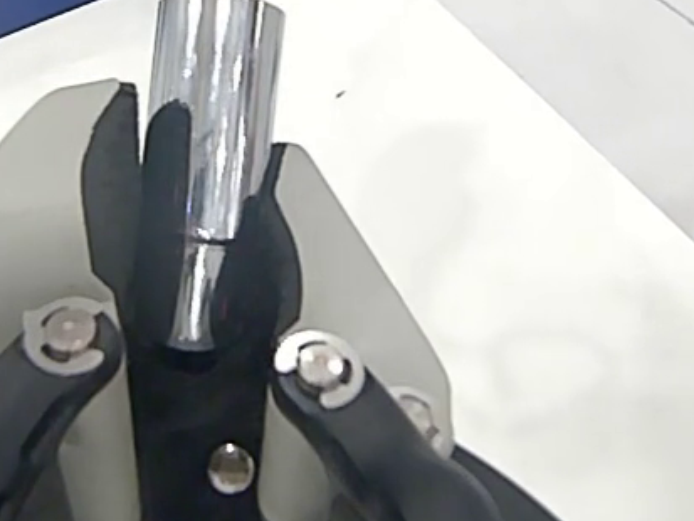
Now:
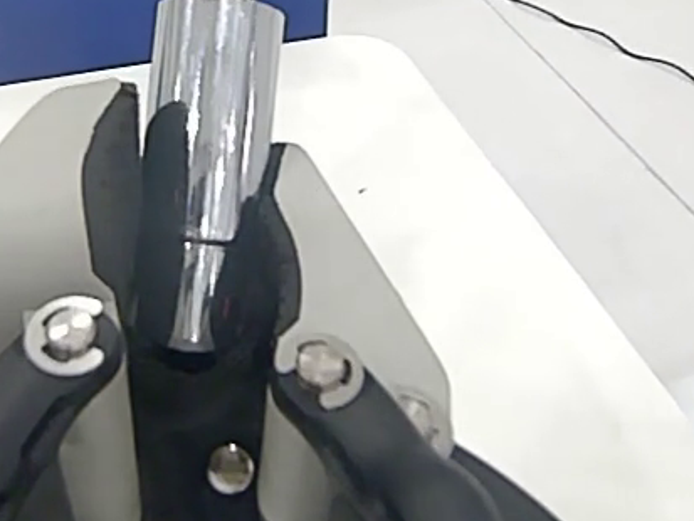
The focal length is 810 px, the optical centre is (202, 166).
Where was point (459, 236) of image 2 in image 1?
[449, 121]
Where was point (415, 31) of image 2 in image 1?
out of view
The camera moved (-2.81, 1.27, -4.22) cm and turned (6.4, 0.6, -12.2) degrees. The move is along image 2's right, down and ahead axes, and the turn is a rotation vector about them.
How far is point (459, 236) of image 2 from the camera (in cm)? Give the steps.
Match in image 1: (449, 121)
Lens distortion: small
Corrected for the turn = (449, 121) rotated by (-6.4, -0.6, 12.2) degrees = (435, 263)
Shift in y = 263 − 236 = 27 px
Pixels from centre = 263 − 166 = 97 px
Depth = (focal length × move down − pixels from centre × move ahead) ÷ shift = (810 × 1.27 − 97 × (-4.22)) ÷ 27 = (1028.7 − (-409.34)) ÷ 27 = 1438.04 ÷ 27 = 53.3 cm
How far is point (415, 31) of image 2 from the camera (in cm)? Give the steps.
Match in image 1: out of view, so can't triangulate
Depth ≈ 190.4 cm
